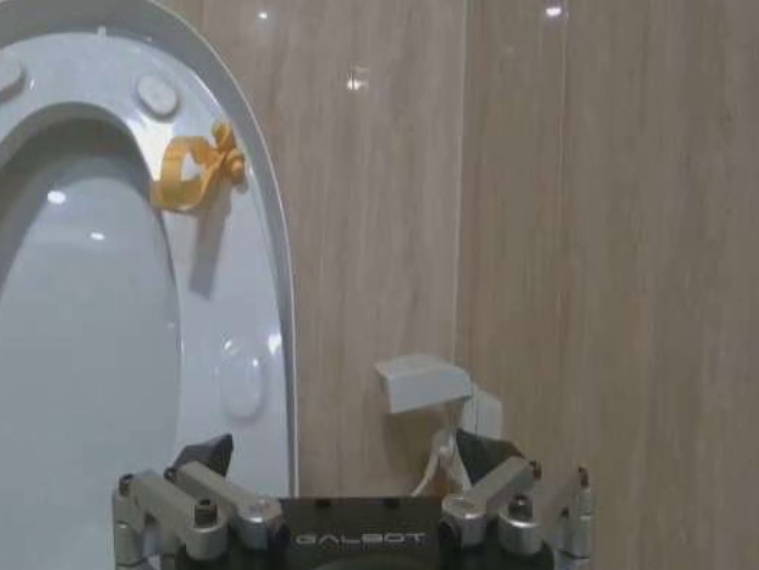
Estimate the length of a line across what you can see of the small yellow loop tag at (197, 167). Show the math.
Actual size ~ 7.0 cm
Opposite edges: (152, 187), (238, 149)
Apparent size = sqrt((238 - 152)**2 + (187 - 149)**2) = 94 px
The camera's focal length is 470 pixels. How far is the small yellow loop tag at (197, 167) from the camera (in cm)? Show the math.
Distance = focal length * actual size / apparent size = 470 * 7.0 / 94 = 35.0 cm
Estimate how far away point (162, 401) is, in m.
0.403
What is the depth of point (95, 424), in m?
0.392
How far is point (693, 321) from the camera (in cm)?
38.0
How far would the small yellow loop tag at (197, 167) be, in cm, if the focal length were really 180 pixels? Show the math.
Distance = focal length * actual size / apparent size = 180 * 7.0 / 94 = 13.4 cm
